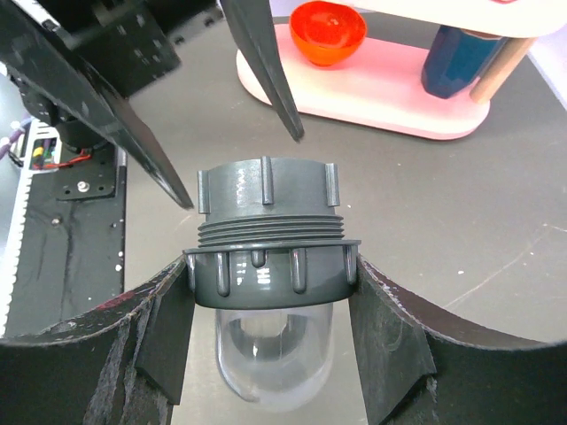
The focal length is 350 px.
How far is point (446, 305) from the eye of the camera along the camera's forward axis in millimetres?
409

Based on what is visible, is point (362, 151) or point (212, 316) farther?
point (362, 151)

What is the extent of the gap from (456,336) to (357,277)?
0.195 ft

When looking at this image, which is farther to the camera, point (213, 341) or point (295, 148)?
point (295, 148)

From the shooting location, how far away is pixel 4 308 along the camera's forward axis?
36.7 centimetres

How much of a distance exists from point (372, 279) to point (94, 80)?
0.487 ft

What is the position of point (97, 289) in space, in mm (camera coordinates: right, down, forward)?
(-208, 83, 386)

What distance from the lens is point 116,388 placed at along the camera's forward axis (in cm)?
7.0

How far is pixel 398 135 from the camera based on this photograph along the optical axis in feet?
1.717

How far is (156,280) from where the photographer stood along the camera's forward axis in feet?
0.366

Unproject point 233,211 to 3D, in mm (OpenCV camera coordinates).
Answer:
(-17, -1, 117)

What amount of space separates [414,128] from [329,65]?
16.1 centimetres

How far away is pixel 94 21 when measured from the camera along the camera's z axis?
161 mm

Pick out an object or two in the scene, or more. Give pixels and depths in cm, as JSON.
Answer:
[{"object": "orange bowl", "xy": [327, 32], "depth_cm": 51.4}]

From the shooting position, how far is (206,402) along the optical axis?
0.346 meters

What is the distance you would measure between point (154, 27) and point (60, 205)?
0.342 m

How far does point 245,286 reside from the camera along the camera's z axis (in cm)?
10.8

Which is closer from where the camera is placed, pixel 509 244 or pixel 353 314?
pixel 353 314
